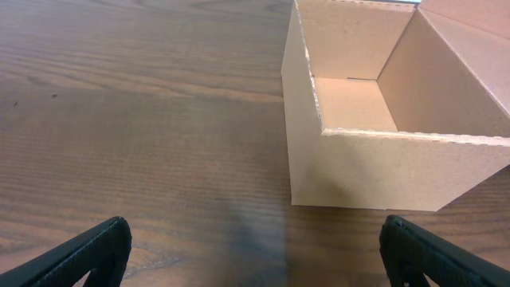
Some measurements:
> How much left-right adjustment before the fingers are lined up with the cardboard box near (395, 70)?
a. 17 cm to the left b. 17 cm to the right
b.
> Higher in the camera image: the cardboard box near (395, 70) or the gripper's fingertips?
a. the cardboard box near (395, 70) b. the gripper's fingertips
a.
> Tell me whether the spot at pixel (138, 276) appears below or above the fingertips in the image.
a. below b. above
a.
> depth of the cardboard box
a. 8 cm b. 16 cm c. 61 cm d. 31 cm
d.
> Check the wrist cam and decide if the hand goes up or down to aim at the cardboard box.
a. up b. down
a.
